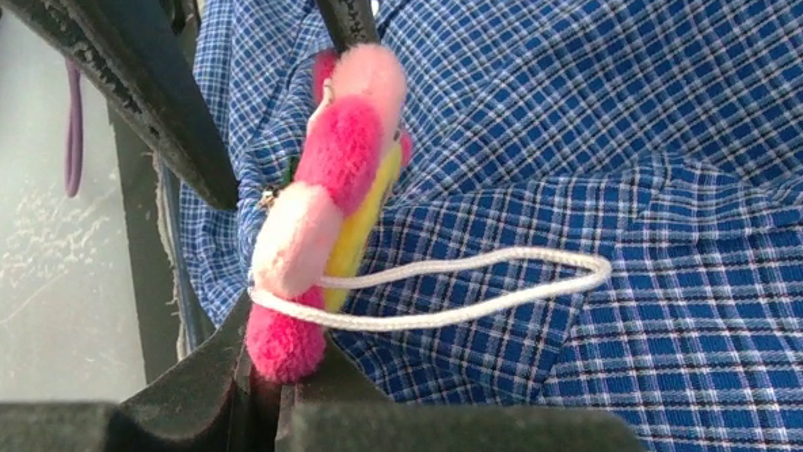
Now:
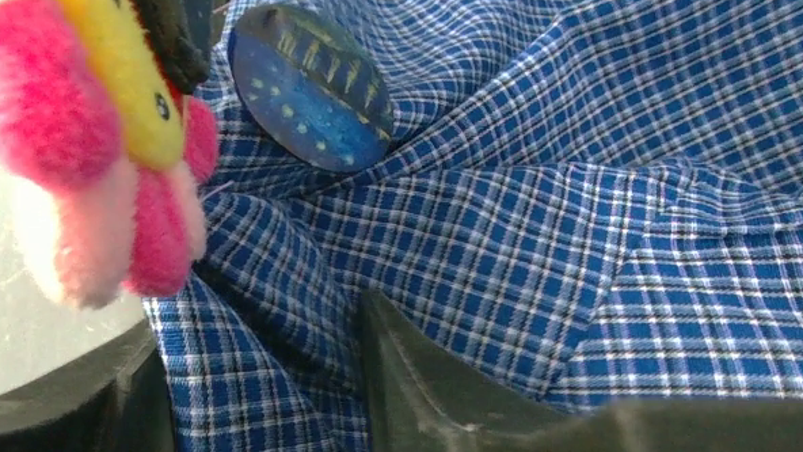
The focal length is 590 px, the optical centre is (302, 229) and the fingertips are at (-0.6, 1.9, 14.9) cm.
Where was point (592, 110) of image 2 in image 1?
[571, 121]
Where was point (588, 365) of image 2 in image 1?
[562, 387]
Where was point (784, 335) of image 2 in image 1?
[756, 346]
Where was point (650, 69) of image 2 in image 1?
[618, 75]
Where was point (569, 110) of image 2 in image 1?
[542, 125]
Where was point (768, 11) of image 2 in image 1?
[722, 5]
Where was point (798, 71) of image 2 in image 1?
[762, 57]
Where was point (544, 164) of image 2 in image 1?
[518, 184]
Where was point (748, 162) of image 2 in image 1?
[726, 150]
